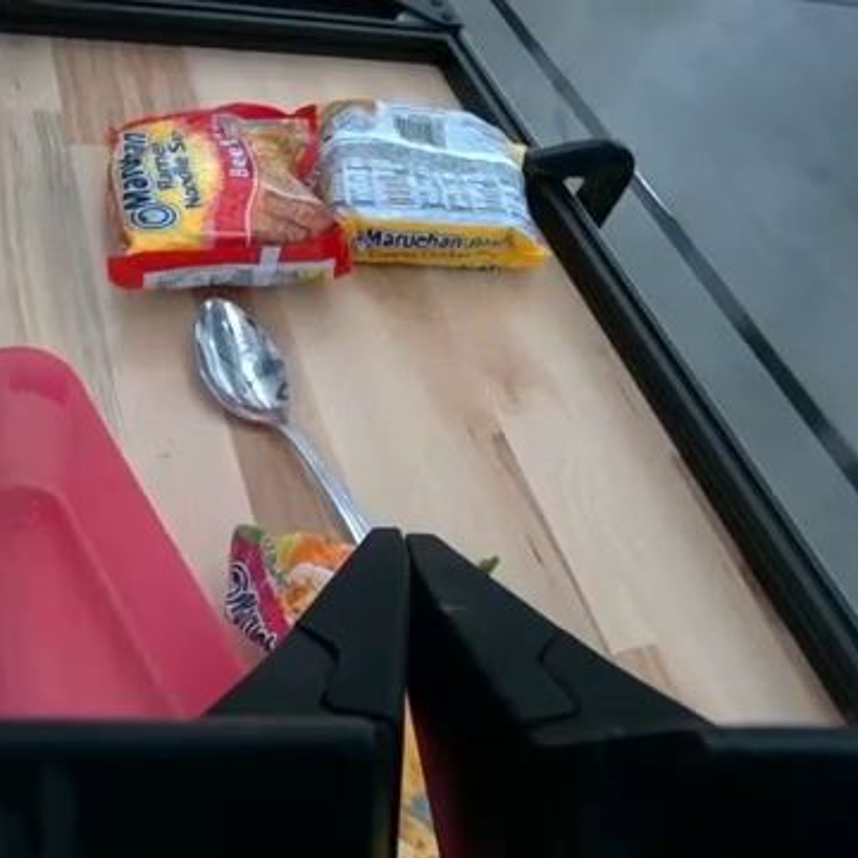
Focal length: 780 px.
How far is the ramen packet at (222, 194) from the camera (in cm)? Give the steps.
True size ~ 9.1 cm
Edge pixels: (113, 198), (311, 192)
Size in the image = sqrt((311 - 113)**2 + (198 - 192)**2) = 198 px
Depth = focal length * true size / size in the image = 780 * 9.1 / 198 = 35.8 cm
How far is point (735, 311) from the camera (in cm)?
208.6
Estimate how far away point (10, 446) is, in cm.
28.2
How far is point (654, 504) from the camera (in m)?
0.373
